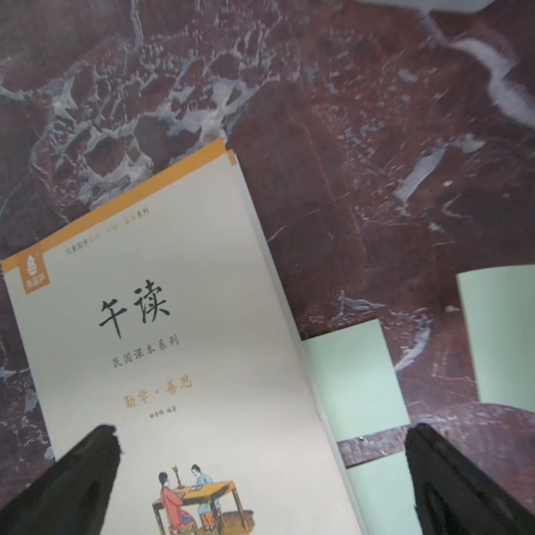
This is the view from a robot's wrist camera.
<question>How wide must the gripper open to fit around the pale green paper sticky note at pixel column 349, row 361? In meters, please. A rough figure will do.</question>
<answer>0.04 m</answer>
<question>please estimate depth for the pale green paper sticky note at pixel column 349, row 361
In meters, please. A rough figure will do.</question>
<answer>0.16 m</answer>
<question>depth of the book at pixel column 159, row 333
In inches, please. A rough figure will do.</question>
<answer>7 in</answer>
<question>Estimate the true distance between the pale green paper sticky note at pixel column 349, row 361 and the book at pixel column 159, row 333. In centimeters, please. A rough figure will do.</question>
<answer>11 cm</answer>
